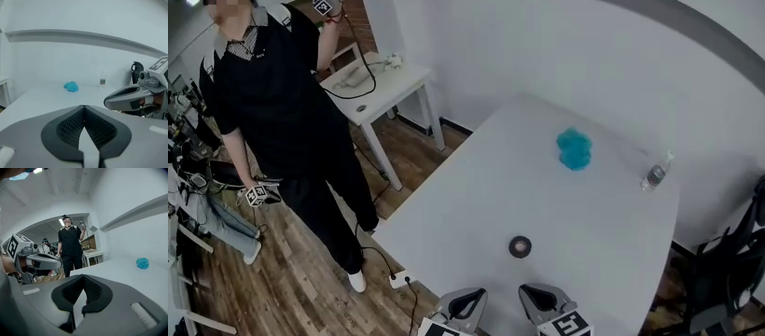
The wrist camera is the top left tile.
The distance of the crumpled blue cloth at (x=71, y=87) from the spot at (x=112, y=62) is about 81 centimetres.
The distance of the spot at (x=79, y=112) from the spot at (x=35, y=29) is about 120 centimetres.
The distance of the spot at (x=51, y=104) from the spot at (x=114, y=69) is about 109 centimetres.
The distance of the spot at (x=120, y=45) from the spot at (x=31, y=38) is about 148 centimetres.
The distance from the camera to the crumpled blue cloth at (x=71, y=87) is 77 centimetres.
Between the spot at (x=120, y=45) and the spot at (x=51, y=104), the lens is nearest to the spot at (x=51, y=104).
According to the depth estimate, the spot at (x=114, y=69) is 119 centimetres from the camera.
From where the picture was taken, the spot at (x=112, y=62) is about 115 centimetres away.
